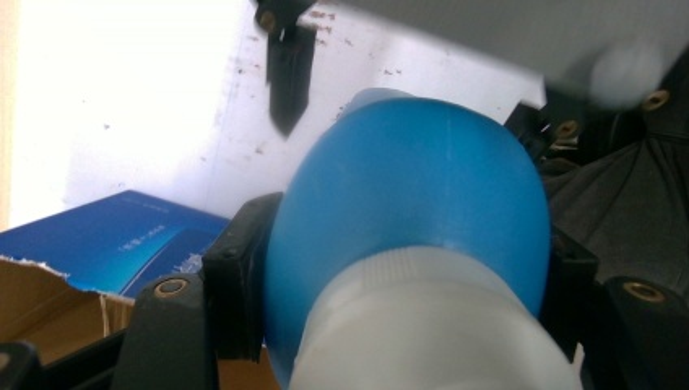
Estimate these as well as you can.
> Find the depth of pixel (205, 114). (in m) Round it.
0.34
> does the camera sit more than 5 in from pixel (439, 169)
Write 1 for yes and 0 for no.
0
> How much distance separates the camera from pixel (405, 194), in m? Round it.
0.07
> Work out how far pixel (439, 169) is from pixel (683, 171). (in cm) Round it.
48
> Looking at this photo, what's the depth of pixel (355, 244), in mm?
65
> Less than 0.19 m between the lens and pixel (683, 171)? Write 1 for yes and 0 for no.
0
